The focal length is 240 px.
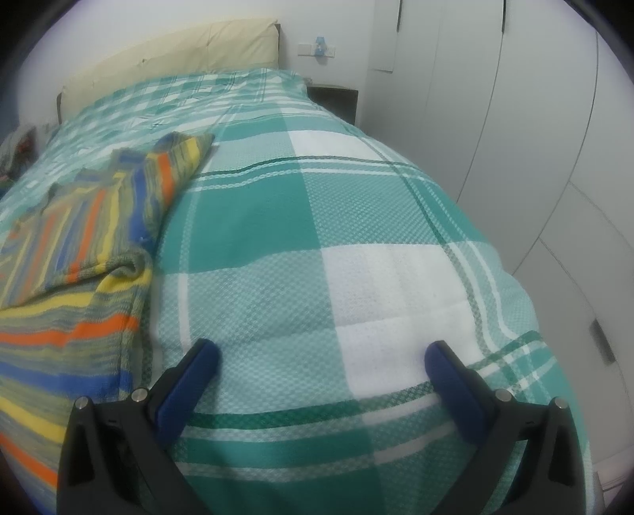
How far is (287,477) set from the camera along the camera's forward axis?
2.43 inches

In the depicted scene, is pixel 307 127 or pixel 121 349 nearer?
pixel 121 349

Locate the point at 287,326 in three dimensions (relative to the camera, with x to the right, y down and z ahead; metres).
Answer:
(-0.014, 0.023, 0.098)

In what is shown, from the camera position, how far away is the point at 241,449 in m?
0.07

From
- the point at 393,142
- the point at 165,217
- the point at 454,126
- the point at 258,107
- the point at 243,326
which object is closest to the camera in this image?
the point at 243,326

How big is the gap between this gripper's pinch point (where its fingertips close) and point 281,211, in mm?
79

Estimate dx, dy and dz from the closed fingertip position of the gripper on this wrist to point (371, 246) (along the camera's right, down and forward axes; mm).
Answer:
(26, -50, 1)

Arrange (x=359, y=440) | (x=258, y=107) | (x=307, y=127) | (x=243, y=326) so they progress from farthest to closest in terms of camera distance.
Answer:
(x=258, y=107) → (x=307, y=127) → (x=243, y=326) → (x=359, y=440)

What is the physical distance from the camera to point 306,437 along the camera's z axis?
0.237ft

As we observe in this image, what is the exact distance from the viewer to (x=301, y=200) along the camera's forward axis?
5.97 inches

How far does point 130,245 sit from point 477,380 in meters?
0.18

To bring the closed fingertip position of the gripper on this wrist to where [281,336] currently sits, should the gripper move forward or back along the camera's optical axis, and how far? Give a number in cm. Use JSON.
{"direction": "back", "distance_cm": 3.4}

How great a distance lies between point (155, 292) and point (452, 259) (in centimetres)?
16.8

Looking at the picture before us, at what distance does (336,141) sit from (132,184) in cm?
20.4

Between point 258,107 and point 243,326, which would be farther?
point 258,107

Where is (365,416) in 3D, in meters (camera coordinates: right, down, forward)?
(0.016, 0.054, 0.078)

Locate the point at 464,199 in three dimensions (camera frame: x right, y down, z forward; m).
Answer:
(0.576, -0.292, 0.819)

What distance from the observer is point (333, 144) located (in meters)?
0.22

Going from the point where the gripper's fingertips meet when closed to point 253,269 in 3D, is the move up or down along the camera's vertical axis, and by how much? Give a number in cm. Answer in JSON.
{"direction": "up", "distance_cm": 3.8}

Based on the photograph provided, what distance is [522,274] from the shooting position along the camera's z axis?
60.1 centimetres

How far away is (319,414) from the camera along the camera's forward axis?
3.07 inches

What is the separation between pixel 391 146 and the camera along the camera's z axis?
4.169ft

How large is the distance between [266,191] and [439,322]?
0.440ft

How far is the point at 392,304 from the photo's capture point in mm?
108

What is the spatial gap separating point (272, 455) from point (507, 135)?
0.93m

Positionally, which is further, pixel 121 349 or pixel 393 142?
pixel 393 142
